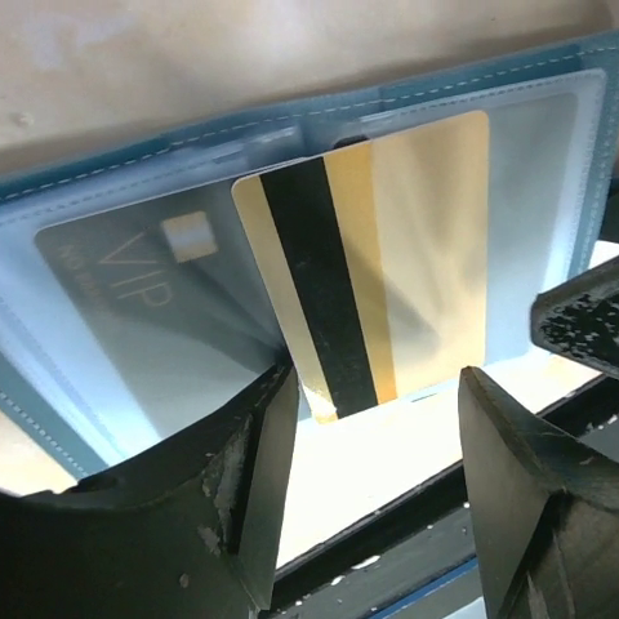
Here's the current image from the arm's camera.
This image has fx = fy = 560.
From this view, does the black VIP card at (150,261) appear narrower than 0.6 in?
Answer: No
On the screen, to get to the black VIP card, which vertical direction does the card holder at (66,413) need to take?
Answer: Up
